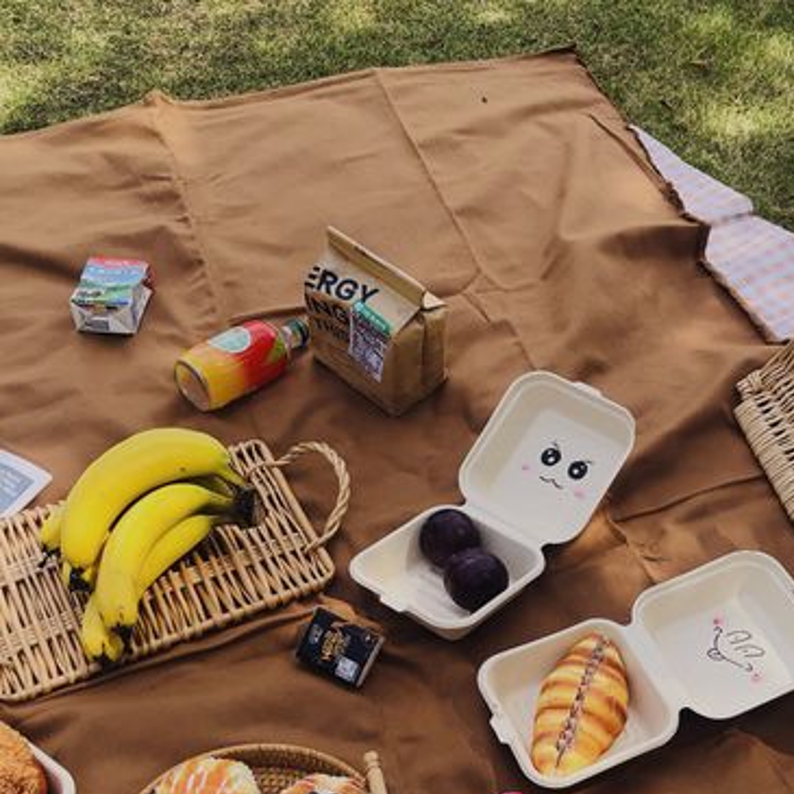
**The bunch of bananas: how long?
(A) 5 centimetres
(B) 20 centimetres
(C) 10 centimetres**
B

